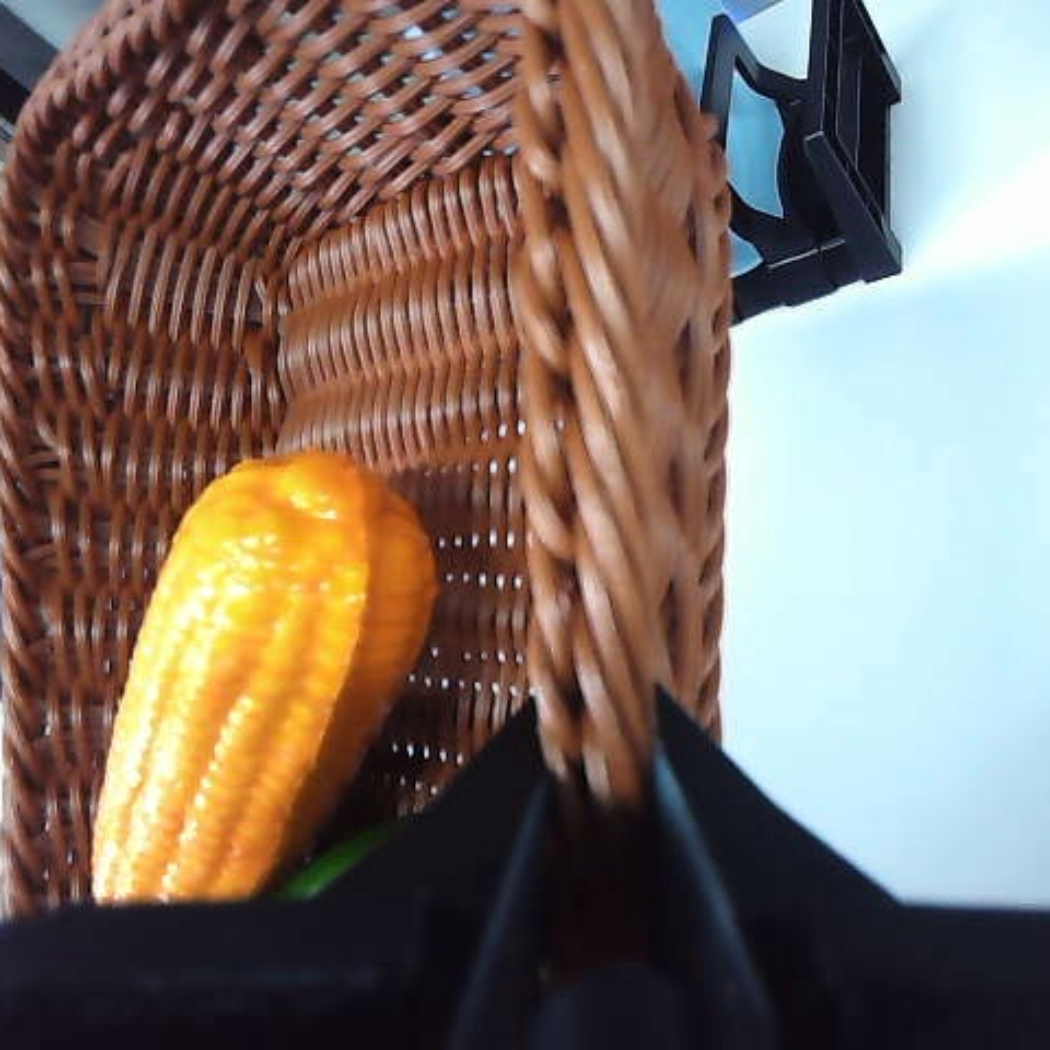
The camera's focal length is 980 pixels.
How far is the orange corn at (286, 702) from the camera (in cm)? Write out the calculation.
Actual size ≈ 4.8 cm
Opposite edges: (135, 646), (375, 735)
Size in the image = sqrt((375 - 135)^2 + (735 - 646)^2) = 256 px
Distance from the camera = focal length * actual size / size in the image = 980 * 4.8 / 256 = 18.4 cm
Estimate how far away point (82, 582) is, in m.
0.231
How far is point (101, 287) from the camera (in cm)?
23.7
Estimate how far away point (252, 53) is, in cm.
20.5
